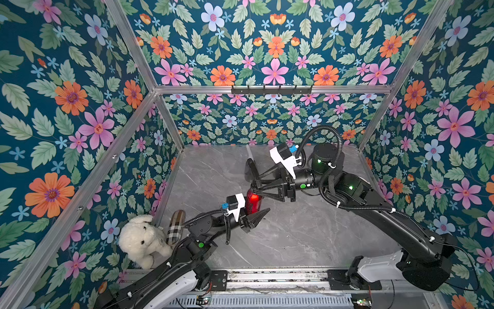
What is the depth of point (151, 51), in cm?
82.6
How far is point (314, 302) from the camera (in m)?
0.713
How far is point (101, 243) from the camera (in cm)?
67.2
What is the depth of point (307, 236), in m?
0.872
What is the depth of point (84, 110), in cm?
60.5
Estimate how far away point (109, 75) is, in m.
0.704
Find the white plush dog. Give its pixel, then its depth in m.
(140, 240), 0.678 m
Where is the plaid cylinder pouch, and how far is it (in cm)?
(175, 231), 84.8 cm
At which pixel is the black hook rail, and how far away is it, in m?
(295, 91), 0.939 m
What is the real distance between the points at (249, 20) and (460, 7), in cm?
74.0
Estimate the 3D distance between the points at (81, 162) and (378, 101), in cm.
132.4
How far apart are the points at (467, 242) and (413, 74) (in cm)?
69.9
